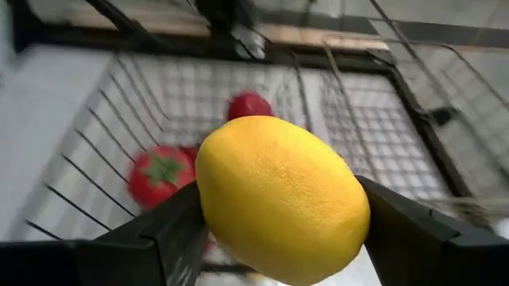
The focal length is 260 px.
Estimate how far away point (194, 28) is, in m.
0.576
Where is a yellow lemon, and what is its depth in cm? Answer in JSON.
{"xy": [277, 198], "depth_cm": 7.8}
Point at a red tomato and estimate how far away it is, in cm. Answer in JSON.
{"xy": [163, 175], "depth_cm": 26.4}
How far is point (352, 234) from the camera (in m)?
0.080
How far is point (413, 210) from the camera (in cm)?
7.4
